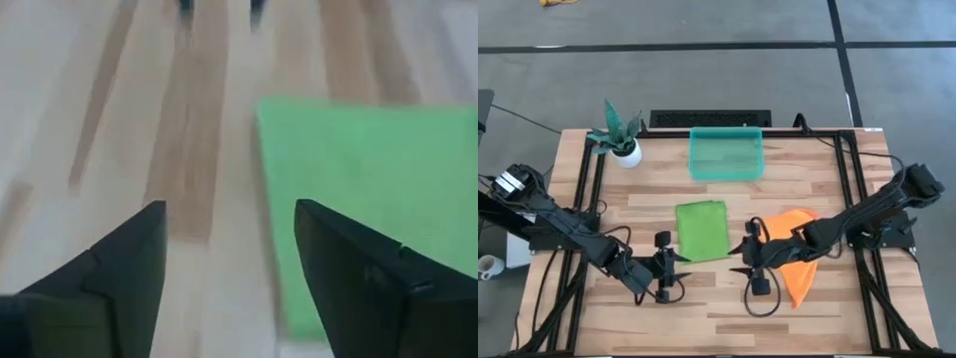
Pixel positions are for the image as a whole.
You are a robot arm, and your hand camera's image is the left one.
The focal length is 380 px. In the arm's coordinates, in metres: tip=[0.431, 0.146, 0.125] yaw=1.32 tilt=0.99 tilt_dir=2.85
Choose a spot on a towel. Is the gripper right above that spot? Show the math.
Towel: at (395, 189)
Where the gripper would land: (193, 319)
Error right in the picture ≈ 0.149 m
Error up in the picture ≈ 0.092 m
Picture right, in the arm's axes = (cos(yaw), sin(yaw)) = (cos(1.32), sin(1.32)) = (0.248, 0.969)
Picture up, in the arm's axes = (-sin(yaw), cos(yaw)) = (-0.969, 0.248)
Move = error right * picture right + error up * picture up = 0.149 * (0.248, 0.969) + 0.092 * (-0.969, 0.248) = (-0.052, 0.167) m
Target = tip + move = (0.431, 0.146) + (-0.052, 0.167) = (0.379, 0.313) m
Length of the move = sqrt((-0.052)^2 + 0.167^2) = 0.175 m
Lined up (within 0.02 m)? 0.175 >= 0.02, so no
